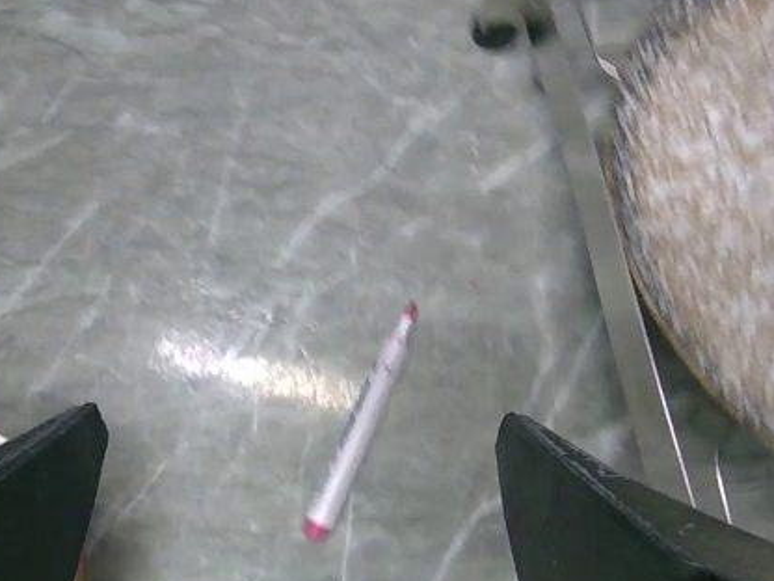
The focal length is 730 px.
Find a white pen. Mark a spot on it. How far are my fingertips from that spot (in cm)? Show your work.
Where the fingertips would meet: at (299, 428), depth ≈ 14.9 cm
White pen: at (371, 406), depth ≈ 32.7 cm
Forward = object depth - fingertip depth = 32.7 - 14.9 = 17.8 cm
Right of the fingertips ≈ 2.5 cm
Down from the fingertips ≈ 1.1 cm
Total distance = √(forward² + right² + down²) = √(17.8² + 2.5² + 1.1²) = 18.0 cm
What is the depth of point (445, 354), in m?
0.334
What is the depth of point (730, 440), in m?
0.321
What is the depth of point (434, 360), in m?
0.333
